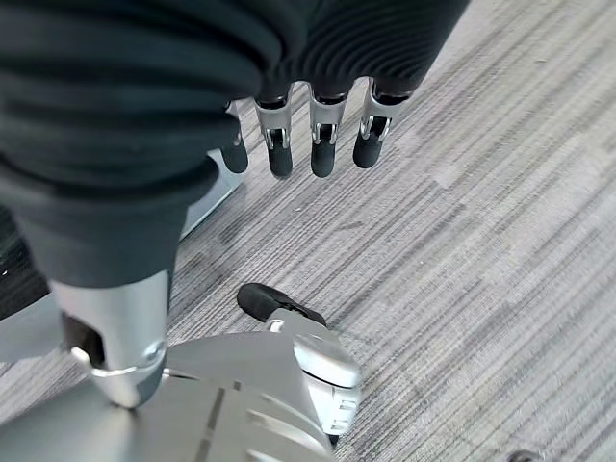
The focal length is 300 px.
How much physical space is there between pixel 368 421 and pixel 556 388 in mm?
308

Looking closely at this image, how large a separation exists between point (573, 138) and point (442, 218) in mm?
278

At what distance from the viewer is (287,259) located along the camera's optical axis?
585 mm

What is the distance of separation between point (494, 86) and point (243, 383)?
71.3 centimetres

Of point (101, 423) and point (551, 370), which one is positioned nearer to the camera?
point (101, 423)

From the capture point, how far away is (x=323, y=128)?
14.9 centimetres

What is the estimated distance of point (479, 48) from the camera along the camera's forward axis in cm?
61.2

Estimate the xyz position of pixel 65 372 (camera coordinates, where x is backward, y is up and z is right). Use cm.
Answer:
(-61.3, -25.3, -46.0)

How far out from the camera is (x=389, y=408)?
519mm

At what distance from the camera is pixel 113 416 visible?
8.4cm

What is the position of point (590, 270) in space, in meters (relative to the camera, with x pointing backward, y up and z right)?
(-0.515, -0.042, 0.503)

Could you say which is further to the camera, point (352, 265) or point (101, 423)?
point (352, 265)

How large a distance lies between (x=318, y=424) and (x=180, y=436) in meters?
0.078

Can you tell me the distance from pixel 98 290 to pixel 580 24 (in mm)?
927

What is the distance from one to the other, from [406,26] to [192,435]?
5.78 inches

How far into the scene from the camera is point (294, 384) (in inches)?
7.14

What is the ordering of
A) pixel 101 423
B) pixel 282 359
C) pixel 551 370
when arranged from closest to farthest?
1. pixel 101 423
2. pixel 282 359
3. pixel 551 370

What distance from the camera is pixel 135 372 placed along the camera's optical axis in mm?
79

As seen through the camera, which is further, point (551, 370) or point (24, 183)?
point (551, 370)

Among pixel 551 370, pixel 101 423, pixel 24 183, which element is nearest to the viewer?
pixel 24 183

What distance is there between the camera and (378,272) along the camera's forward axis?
559 mm

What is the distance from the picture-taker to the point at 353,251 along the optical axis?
1.875ft

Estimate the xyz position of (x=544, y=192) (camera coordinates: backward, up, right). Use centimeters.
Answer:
(-54.5, 9.6, 44.7)
